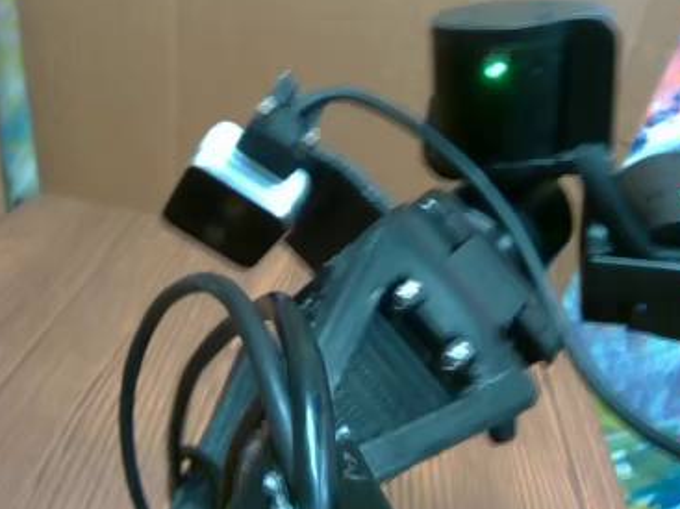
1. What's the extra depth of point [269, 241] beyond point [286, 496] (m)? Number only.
0.139
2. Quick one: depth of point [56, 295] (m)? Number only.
0.722
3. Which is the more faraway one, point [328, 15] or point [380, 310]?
point [328, 15]
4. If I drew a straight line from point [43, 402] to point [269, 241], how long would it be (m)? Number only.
0.486
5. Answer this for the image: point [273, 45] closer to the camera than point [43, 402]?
Nope.
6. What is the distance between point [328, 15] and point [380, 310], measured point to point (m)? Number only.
0.637
